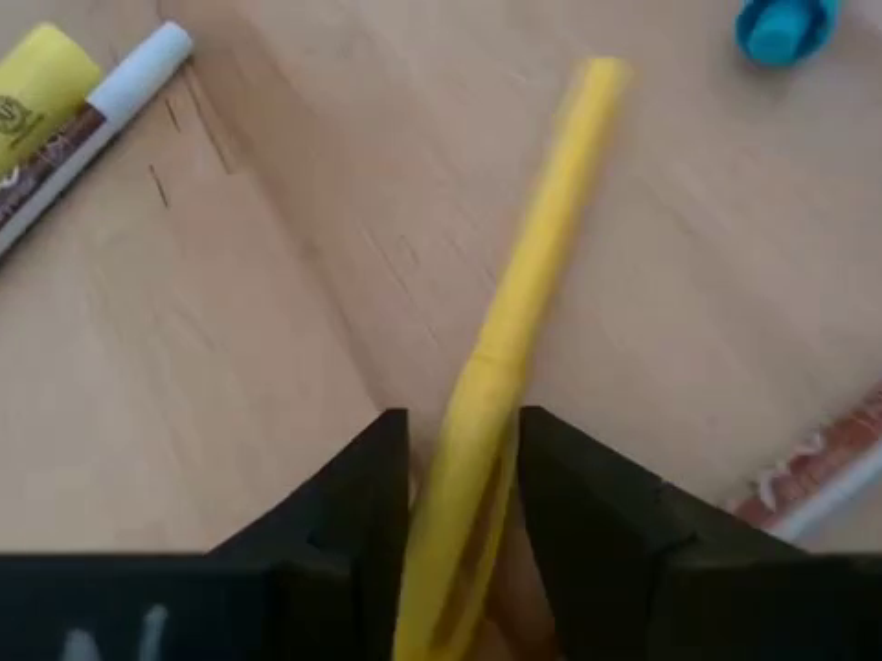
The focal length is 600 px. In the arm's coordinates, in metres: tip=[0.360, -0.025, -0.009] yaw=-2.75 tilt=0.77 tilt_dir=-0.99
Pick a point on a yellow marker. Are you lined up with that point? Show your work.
Yellow marker: at (528, 302)
Where the gripper would land if lowered vertically: (468, 439)
Error right in the picture: about 0.013 m
Error up in the picture: about 0.024 m
Picture right, in the arm's axes = (cos(yaw), sin(yaw)) = (cos(-2.75), sin(-2.75)) = (-0.924, -0.382)
Picture up, in the arm's axes = (-sin(yaw), cos(yaw)) = (0.382, -0.924)
Move = error right * picture right + error up * picture up = 0.013 * (-0.924, -0.382) + 0.024 * (0.382, -0.924) = (-0.003, -0.027) m
New position = tip + move = (0.360, -0.025) + (-0.003, -0.027) = (0.357, -0.052) m
Length of the move = sqrt((-0.003)^2 + (-0.027)^2) = 0.027 m
Lined up (within 0.02 m)? 0.027 >= 0.02, so no
